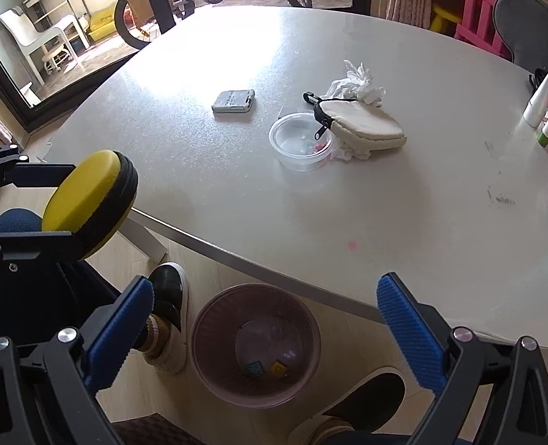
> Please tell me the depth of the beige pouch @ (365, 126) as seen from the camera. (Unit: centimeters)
About 21.8cm
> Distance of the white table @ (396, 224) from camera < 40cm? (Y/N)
Y
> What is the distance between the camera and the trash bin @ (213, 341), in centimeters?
About 49.1cm
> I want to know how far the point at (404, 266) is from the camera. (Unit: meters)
About 0.196m
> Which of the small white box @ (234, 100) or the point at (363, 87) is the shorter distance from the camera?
The point at (363, 87)
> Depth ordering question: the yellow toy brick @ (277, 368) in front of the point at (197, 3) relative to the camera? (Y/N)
Y
